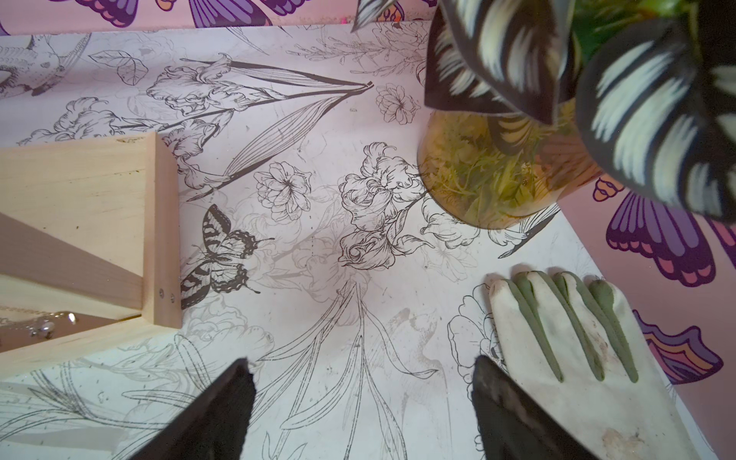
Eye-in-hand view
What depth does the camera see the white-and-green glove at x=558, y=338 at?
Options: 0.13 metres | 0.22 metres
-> 0.22 metres
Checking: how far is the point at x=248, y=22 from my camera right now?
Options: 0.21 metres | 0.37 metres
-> 0.37 metres
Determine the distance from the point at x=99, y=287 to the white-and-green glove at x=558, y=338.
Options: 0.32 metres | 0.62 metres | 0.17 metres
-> 0.32 metres
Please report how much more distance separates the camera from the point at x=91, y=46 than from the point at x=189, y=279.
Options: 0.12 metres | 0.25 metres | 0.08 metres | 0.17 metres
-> 0.08 metres
